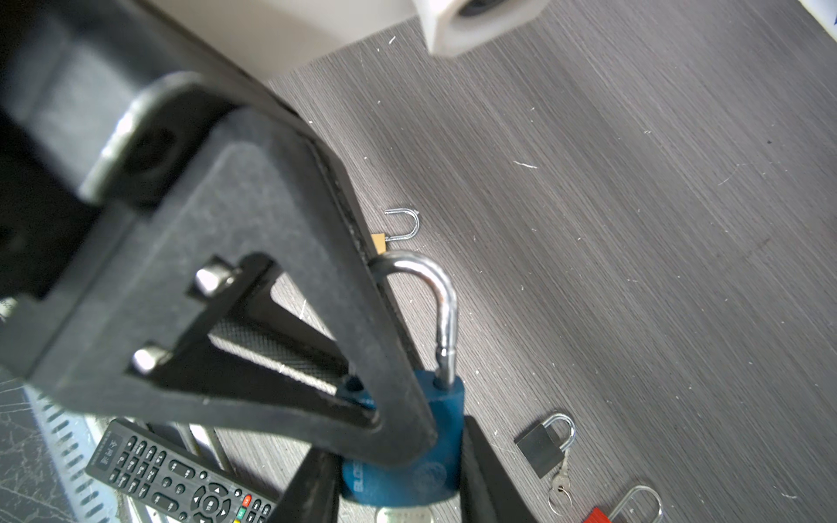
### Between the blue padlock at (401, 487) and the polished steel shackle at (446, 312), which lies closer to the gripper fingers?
The blue padlock

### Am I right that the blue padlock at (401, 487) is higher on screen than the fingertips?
No

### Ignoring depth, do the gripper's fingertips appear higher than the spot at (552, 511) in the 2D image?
Yes

